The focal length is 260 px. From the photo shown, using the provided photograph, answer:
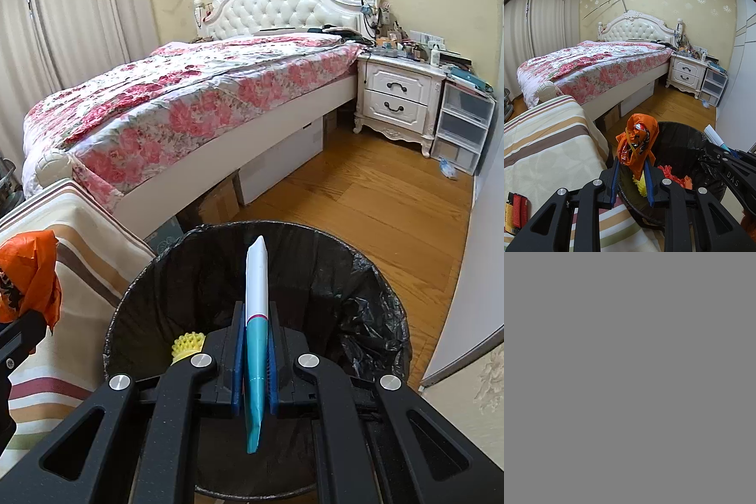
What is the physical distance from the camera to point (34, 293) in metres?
0.101

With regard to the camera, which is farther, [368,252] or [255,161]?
[255,161]

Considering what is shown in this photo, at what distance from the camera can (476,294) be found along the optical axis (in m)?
0.500

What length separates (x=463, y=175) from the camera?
1.146 m

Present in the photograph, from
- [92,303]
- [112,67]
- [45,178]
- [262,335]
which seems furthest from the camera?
[112,67]

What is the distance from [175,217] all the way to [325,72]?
99.0 cm

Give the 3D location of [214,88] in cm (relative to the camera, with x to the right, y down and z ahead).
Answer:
(-11.8, -50.0, 68.9)

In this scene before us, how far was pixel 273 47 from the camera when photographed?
37.85 inches

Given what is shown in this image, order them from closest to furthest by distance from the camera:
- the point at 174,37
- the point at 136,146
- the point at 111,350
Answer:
the point at 111,350, the point at 136,146, the point at 174,37

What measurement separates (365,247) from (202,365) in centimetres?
97.7

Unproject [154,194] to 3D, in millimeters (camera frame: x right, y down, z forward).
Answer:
(-292, -171, 733)

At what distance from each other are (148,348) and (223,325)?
11.0cm

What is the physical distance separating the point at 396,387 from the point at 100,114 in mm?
771

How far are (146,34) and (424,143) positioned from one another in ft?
9.977

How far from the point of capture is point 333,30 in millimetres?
1134

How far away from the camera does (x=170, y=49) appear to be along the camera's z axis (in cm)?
170.0

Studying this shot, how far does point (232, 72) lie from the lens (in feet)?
2.405

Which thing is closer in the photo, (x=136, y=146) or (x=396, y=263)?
(x=136, y=146)

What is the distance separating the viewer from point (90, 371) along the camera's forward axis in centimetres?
18.6

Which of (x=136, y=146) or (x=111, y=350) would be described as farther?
(x=136, y=146)

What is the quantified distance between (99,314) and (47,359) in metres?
0.106

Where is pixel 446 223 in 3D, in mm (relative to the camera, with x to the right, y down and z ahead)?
(879, -125, 945)

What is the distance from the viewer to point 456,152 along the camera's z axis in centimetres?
114.2
